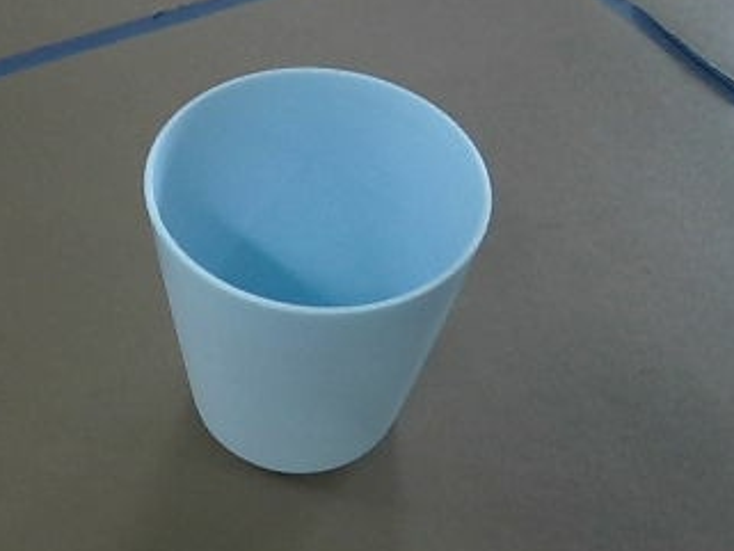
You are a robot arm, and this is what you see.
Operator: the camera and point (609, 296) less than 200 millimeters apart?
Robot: nope
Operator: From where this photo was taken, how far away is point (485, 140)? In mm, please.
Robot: 378 millimeters
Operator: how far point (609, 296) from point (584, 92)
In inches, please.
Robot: 3.9 inches
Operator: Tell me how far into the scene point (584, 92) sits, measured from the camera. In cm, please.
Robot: 40.0 centimeters
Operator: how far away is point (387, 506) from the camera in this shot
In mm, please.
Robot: 276 millimeters
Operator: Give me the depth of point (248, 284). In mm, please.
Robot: 290 millimeters
